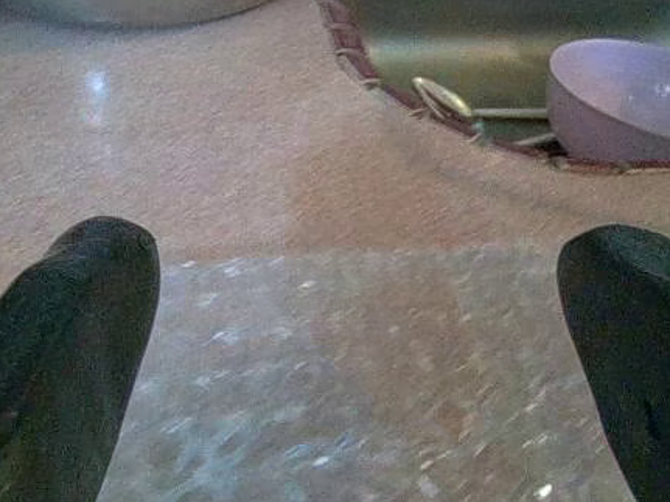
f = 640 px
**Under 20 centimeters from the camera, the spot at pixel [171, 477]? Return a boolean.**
true

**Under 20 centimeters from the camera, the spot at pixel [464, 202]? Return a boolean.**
true

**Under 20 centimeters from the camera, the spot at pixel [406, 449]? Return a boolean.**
true

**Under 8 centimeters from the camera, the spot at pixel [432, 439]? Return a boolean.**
false

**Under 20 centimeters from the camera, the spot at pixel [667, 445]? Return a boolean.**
true

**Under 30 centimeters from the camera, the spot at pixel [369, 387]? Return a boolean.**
true

